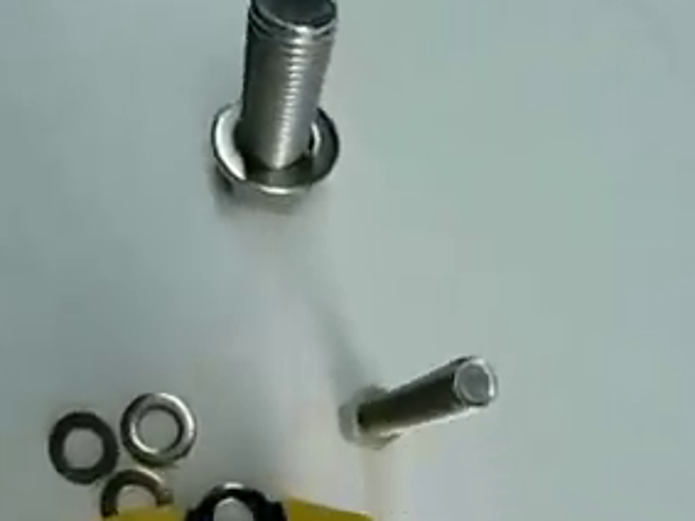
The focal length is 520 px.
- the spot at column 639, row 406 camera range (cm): 16.2
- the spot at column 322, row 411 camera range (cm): 13.6
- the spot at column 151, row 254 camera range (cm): 14.1
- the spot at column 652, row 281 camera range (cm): 18.5
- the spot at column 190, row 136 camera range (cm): 15.9
